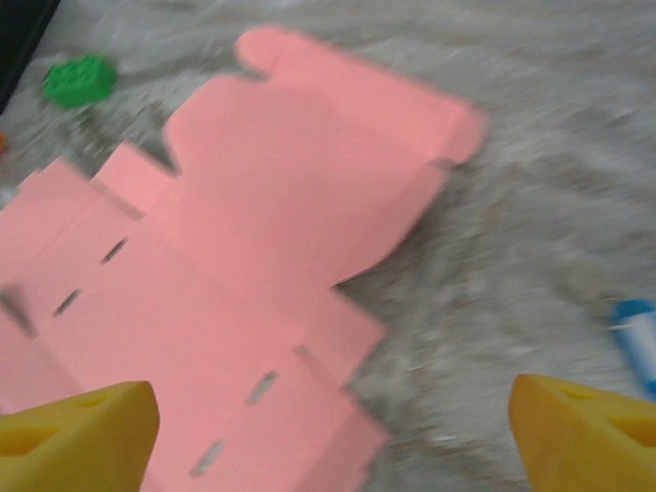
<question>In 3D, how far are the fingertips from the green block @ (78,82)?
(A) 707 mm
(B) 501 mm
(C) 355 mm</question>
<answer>(C)</answer>
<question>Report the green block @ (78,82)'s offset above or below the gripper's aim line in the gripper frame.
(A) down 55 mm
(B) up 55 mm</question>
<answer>(B)</answer>
